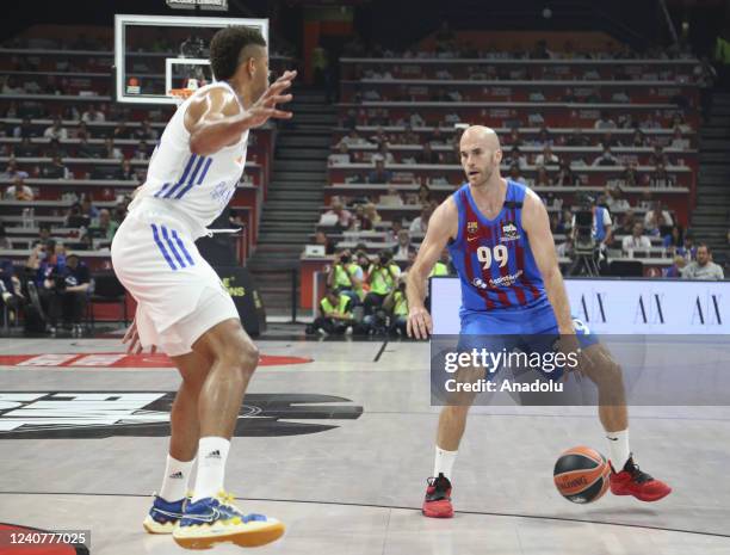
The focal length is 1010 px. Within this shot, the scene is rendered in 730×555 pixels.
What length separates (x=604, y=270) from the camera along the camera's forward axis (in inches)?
643

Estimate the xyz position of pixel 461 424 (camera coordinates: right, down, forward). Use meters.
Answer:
(0.46, 0.70, 4.86)

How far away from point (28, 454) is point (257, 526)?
301cm

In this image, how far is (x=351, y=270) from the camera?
16406 millimetres

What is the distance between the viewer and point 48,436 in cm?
658

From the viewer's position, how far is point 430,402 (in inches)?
329

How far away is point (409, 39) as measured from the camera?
29500 millimetres

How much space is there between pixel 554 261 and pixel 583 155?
18945 millimetres

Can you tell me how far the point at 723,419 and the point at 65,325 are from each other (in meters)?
11.3

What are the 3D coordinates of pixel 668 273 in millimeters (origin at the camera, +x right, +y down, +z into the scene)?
(4995, -59, 16688)

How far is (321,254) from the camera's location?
1902 centimetres

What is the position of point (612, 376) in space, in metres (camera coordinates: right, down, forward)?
(1.18, 0.47, 4.84)

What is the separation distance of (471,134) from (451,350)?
106cm

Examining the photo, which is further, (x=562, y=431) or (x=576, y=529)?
(x=562, y=431)

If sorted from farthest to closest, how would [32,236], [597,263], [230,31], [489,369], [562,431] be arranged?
[32,236] > [597,263] > [562,431] > [489,369] > [230,31]

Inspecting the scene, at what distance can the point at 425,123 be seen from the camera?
24781 mm

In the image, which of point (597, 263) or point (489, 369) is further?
point (597, 263)

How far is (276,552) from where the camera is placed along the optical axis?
156 inches

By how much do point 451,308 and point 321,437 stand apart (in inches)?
256

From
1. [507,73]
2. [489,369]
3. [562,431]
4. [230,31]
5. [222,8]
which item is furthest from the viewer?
[507,73]

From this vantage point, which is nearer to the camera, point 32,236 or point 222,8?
point 222,8

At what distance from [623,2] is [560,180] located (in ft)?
33.2

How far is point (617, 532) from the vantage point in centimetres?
429
